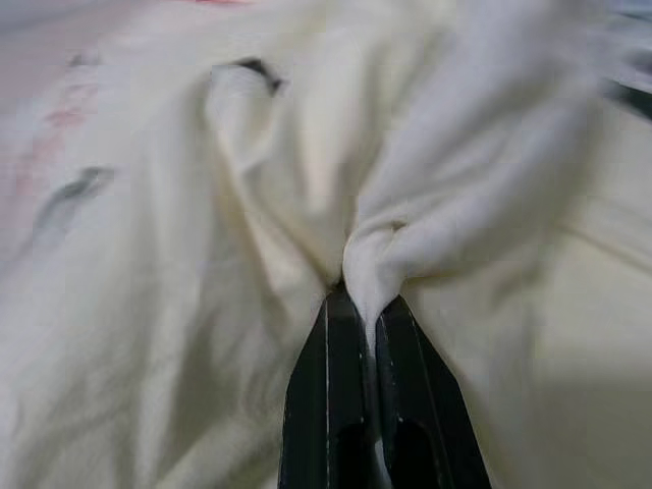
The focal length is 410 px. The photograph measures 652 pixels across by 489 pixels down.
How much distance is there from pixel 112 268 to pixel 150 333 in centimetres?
2.1

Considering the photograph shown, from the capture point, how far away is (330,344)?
7.8 centimetres

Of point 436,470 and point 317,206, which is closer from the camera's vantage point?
point 436,470

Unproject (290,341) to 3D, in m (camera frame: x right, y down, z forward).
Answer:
(-0.008, 0.022, 0.091)

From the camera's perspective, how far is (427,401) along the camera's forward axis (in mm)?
70

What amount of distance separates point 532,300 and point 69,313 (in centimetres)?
11.5

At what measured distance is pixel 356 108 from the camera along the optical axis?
0.116 m

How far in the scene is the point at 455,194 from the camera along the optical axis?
10.6 centimetres

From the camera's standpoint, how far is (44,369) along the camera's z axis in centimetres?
7.9

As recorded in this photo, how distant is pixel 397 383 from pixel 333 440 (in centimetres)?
1.5

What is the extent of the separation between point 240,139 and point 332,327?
6.0 centimetres

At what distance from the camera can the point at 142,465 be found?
7.3 centimetres

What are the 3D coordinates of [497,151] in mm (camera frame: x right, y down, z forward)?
(46, -24, 112)

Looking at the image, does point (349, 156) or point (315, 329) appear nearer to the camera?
point (315, 329)

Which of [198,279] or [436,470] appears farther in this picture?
[198,279]

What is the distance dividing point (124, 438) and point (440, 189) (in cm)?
8.7

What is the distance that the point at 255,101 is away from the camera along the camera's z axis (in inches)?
4.81

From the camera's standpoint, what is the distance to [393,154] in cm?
11.0

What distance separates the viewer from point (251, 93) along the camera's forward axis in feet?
0.407

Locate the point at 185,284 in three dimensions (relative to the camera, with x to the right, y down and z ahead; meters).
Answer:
(-0.032, 0.010, 0.092)

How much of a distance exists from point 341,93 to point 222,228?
53 millimetres
